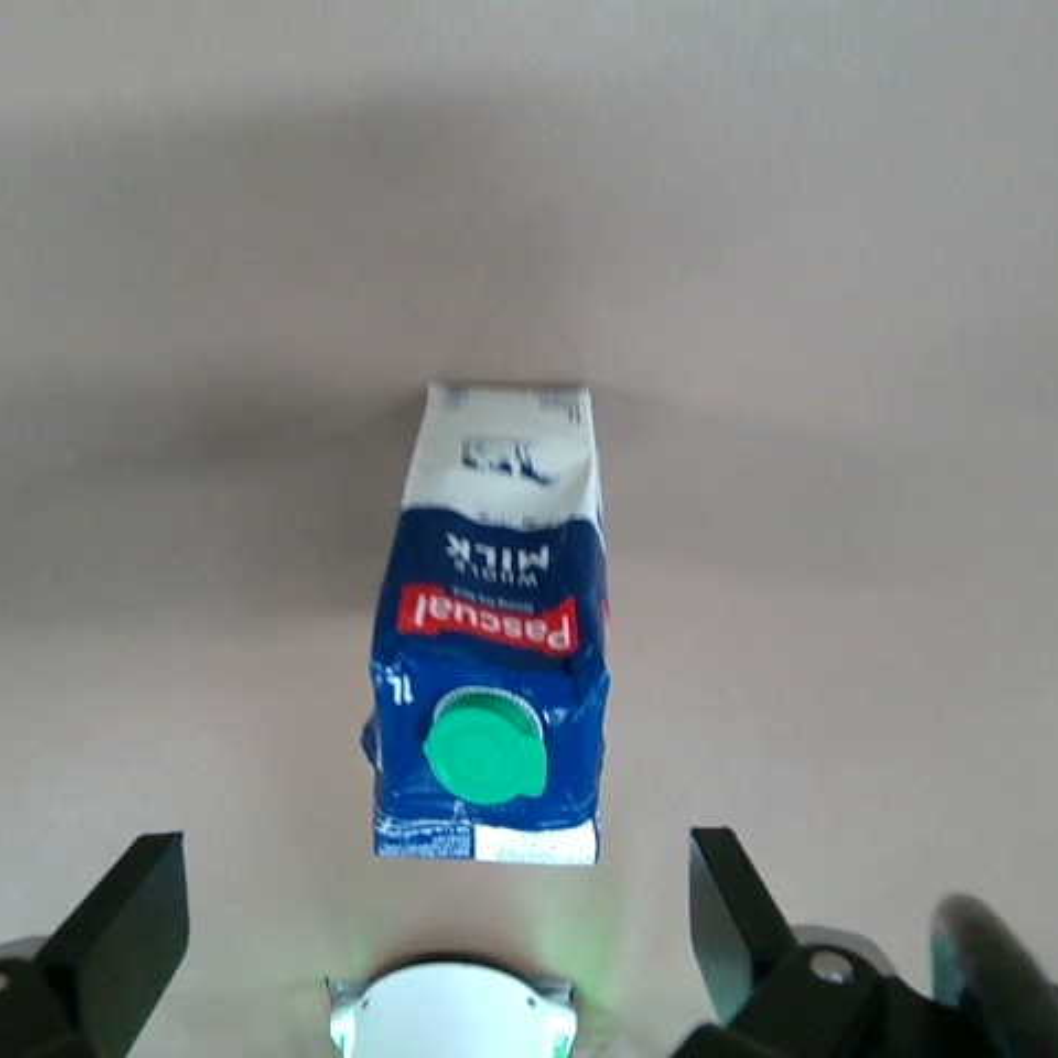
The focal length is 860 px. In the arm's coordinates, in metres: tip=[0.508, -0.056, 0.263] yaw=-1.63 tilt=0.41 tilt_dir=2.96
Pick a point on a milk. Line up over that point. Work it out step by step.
Milk: at (490, 660)
Where the gripper would land: (492, 373)
Offset right in the picture ≈ 0.006 m
Offset up in the picture ≈ -0.024 m
Picture right, in the arm's axes = (cos(yaw), sin(yaw)) = (cos(-1.63), sin(-1.63)) = (-0.059, -0.998)
Picture up, in the arm's axes = (-sin(yaw), cos(yaw)) = (0.998, -0.059)
Move = offset right * picture right + offset up * picture up = 0.006 * (-0.059, -0.998) + (-0.024) * (0.998, -0.059) = (-0.024, -0.005) m
Goal = tip + move = (0.508, -0.056) + (-0.024, -0.005) = (0.484, -0.061) m
Length of the move = sqrt((-0.024)^2 + (-0.005)^2) = 0.025 m
Lined up already (within 0.02 m)? 0.025 >= 0.02, so no
